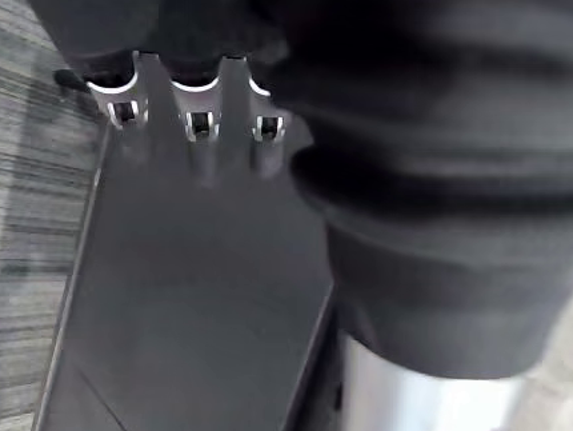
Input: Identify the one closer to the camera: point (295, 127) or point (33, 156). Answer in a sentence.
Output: That would be point (295, 127).
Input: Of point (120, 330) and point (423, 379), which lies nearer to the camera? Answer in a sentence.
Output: Point (423, 379) is in front.
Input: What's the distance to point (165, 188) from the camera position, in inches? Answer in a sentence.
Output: It's about 14.2 inches away.
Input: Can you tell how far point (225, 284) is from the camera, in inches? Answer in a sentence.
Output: I'd estimate 12.2 inches.
